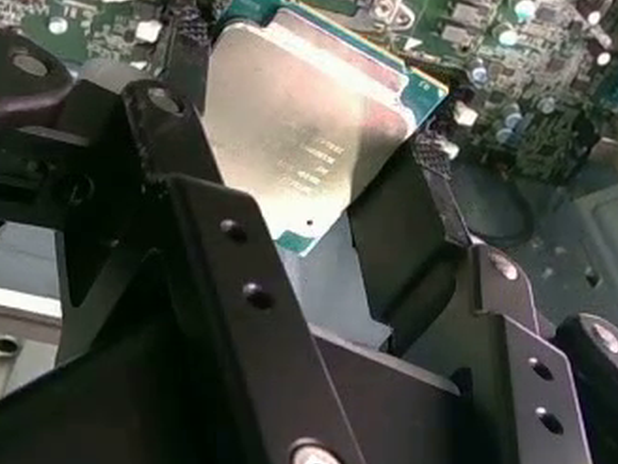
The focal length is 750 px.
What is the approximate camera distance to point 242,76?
137mm

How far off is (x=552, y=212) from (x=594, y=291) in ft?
0.17

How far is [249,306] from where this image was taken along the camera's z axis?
7.8 cm

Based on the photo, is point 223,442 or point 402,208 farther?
point 402,208

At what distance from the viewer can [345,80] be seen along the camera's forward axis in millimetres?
140

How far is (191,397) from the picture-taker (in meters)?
0.07

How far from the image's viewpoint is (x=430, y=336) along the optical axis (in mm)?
121

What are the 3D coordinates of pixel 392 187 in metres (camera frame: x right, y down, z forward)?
(0.016, -0.009, 0.149)

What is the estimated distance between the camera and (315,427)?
2.73 inches

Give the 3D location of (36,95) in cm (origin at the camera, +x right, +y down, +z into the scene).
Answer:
(-3.7, -1.8, 9.7)

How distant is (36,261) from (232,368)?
0.18 m

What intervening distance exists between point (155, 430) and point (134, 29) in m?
0.28

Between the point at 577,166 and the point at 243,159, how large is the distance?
0.27 meters

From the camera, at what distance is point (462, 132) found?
0.35 meters

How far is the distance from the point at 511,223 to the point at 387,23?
10.8cm

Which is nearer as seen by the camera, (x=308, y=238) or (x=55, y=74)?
(x=55, y=74)

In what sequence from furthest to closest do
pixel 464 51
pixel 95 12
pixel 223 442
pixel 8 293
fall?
pixel 464 51, pixel 95 12, pixel 8 293, pixel 223 442

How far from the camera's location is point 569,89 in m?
0.35

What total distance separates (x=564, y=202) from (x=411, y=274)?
228mm

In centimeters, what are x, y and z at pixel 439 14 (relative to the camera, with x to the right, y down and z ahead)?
(5.7, -9.5, 32.3)

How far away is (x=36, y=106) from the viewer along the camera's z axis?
0.316 ft

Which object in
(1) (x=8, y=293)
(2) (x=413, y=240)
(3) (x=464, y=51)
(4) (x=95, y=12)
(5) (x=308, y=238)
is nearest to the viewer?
(2) (x=413, y=240)

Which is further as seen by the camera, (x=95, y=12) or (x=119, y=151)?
(x=95, y=12)
